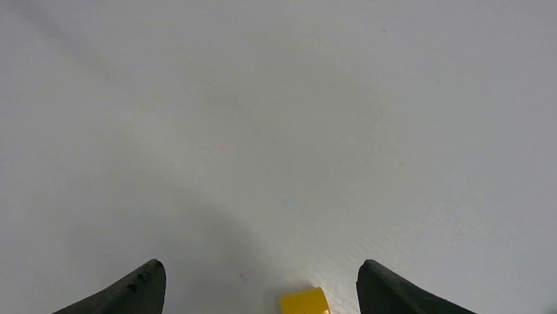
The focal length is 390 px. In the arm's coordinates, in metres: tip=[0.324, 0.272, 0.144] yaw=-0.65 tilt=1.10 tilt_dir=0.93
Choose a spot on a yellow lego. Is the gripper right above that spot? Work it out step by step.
Yellow lego: at (306, 309)
Going straight down, the gripper lands at: (268, 290)
Offset right in the image ≈ 0.026 m
Offset up in the image ≈ -0.015 m
Image right, in the arm's axes = (cos(yaw), sin(yaw)) = (cos(-0.65), sin(-0.65)) = (0.796, -0.605)
Image up, in the arm's axes = (-sin(yaw), cos(yaw)) = (0.605, 0.796)
Move = offset right × image right + offset up × image up = 0.026 × (0.796, -0.605) + (-0.015) × (0.605, 0.796) = (0.012, -0.028) m
New position = tip + move = (0.324, 0.272) + (0.012, -0.028) = (0.336, 0.244) m
Distance to move = √(0.012² + (-0.028)²) = 0.030 m
Lined up (within 0.02 m)? 0.030 ≥ 0.02, so no
